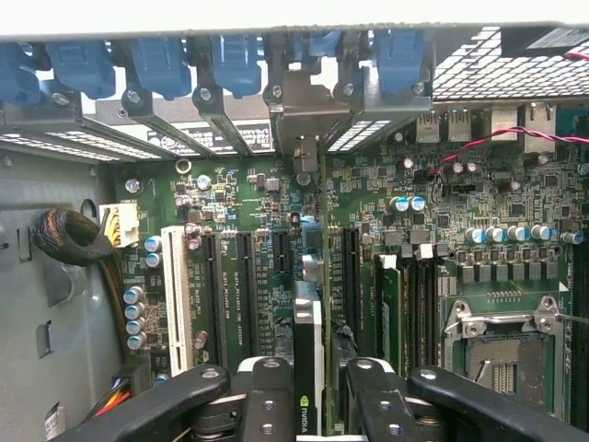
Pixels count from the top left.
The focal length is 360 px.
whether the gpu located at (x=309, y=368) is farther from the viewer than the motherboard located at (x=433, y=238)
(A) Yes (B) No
B
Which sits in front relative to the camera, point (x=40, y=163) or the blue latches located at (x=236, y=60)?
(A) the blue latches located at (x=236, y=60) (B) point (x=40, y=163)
A
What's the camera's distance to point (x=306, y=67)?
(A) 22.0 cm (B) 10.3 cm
B
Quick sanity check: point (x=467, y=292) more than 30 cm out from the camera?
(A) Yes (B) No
B
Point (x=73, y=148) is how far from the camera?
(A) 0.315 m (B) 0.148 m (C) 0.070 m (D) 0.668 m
B
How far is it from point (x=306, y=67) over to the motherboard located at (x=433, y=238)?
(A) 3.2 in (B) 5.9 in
B
